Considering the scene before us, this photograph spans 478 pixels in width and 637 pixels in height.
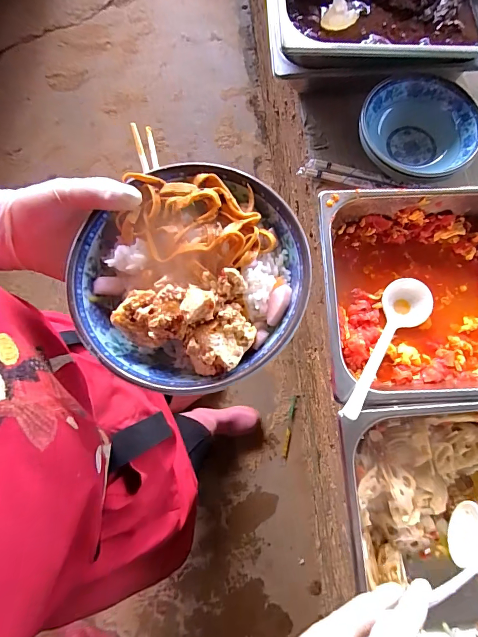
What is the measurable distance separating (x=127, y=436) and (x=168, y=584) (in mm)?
1153

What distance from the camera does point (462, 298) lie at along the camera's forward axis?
1.530ft

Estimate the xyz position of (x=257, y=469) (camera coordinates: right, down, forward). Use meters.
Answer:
(0.071, 0.505, 1.289)

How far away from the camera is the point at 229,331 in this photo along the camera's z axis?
23.9cm

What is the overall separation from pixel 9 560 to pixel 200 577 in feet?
4.225

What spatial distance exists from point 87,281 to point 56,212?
5.6 centimetres

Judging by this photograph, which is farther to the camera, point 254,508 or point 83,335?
point 254,508

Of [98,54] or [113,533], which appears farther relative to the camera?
[98,54]

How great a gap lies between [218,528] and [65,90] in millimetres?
1911

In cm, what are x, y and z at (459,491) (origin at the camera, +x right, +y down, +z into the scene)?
(26.2, 20.2, 42.5)

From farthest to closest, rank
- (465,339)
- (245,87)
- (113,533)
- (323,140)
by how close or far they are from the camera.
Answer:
(245,87) → (323,140) → (465,339) → (113,533)

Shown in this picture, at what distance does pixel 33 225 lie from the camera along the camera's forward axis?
0.285 m

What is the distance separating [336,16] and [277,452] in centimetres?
119.7

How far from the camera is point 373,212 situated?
0.477 meters

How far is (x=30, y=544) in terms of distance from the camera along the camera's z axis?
8.37 inches

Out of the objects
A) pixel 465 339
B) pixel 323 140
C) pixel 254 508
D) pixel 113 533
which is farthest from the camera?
pixel 254 508

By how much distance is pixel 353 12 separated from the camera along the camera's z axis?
49.9cm

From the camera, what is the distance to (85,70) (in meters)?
1.692

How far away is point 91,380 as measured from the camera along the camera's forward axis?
15.69 inches

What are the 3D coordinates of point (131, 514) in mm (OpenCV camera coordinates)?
(-102, 190, 387)

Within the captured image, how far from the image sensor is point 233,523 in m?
1.271

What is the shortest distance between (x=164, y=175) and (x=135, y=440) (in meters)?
0.266

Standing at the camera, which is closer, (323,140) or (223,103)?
(323,140)
